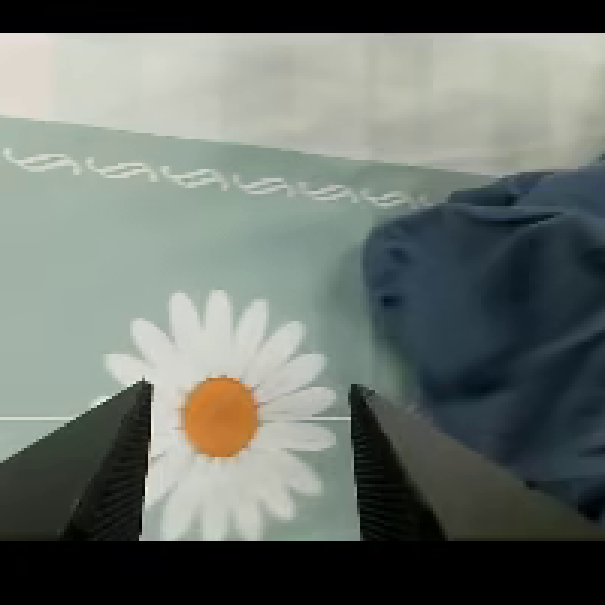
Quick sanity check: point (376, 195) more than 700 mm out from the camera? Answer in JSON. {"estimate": false}
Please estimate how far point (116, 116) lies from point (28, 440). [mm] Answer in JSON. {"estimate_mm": 151}
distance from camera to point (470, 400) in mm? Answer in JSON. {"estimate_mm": 375}
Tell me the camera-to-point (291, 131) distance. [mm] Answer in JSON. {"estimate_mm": 364}
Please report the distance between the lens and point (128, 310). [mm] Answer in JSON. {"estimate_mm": 330}
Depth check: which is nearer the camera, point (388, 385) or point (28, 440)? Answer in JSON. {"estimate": "point (28, 440)"}
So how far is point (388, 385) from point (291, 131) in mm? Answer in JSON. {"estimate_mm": 139}
